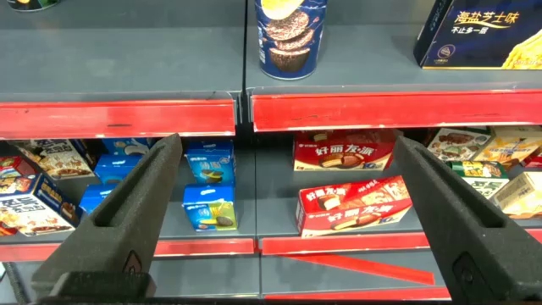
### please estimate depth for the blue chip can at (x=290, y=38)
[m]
0.284 m.

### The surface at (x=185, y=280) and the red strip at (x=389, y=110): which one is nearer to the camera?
The red strip at (x=389, y=110).

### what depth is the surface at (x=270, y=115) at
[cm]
31.3 cm.

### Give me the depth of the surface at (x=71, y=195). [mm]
662 mm.

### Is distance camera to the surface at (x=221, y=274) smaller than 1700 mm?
Yes.

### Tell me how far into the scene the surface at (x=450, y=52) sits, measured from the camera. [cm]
30.8 cm.

